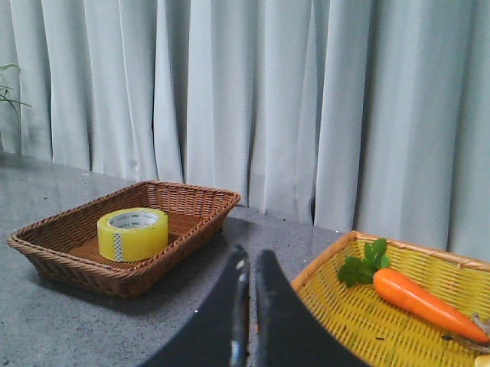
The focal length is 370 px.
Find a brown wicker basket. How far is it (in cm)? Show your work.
Position in the image: (60, 244)
Endpoints: (41, 276), (239, 199)
Span in the image = sqrt((239 - 41)^2 + (276 - 199)^2) = 212 px
Real span ≈ 34.2 cm
Distance = focal length * real span / span in the image = 370 * 34.2 / 212 = 59.7 cm
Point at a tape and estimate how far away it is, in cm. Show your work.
Position in the image: (133, 233)
Endpoints: (98, 235), (167, 233)
Span in the image = sqrt((167 - 98)^2 + (235 - 233)^2) = 69 px
Real span ≈ 10.6 cm
Distance = focal length * real span / span in the image = 370 * 10.6 / 69 = 56.8 cm
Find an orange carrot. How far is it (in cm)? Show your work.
Position in the image: (393, 286)
Endpoints: (425, 318), (438, 297)
Span in the image = sqrt((438 - 425)^2 + (318 - 297)^2) = 25 px
Real span ≈ 3.0 cm
Distance = focal length * real span / span in the image = 370 * 3.0 / 25 = 44.4 cm
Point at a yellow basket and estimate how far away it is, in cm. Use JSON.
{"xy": [383, 334], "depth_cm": 44.4}
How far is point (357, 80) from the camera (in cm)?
66.6
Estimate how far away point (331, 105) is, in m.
0.681
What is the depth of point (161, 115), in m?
0.901
